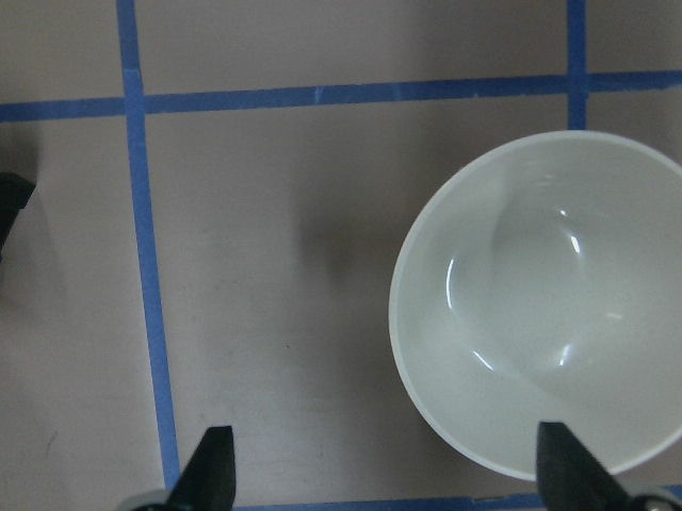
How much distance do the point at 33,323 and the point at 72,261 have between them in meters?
0.044

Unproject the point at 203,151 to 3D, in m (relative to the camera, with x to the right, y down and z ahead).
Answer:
(-0.076, -0.057, 0.268)

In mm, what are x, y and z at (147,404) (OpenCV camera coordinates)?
(-114, 85, 288)

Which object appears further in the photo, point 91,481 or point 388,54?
point 91,481

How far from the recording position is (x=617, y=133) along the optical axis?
26.6cm

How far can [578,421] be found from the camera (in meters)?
0.246

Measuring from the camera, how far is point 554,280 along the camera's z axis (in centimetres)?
27.6

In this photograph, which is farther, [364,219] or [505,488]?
[505,488]

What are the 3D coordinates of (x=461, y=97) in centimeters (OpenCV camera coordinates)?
(6.3, -8.5, 26.4)

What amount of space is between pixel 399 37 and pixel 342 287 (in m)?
0.138

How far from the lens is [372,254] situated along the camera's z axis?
10.85 inches

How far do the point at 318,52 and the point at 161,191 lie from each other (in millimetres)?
113

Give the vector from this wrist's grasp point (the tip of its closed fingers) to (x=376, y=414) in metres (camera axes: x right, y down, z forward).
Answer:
(0.007, 0.034, 0.129)

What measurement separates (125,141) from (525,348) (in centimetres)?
25.2

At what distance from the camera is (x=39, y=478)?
11.54 inches

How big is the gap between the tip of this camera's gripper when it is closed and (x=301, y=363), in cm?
13.0

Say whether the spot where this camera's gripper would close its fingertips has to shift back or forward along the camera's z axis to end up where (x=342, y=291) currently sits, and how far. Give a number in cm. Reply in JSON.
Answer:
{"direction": "forward", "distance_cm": 11.8}

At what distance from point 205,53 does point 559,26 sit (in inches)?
7.37

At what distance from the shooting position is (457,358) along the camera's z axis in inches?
10.95

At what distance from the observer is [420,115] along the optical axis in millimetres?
265

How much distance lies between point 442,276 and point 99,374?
0.205 meters

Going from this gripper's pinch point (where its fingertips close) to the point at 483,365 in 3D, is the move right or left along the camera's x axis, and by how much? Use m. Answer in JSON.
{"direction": "right", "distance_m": 0.067}

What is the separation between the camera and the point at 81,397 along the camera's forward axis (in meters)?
0.287

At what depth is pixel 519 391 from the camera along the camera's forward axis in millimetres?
272

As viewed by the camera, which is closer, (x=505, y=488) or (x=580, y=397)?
(x=580, y=397)
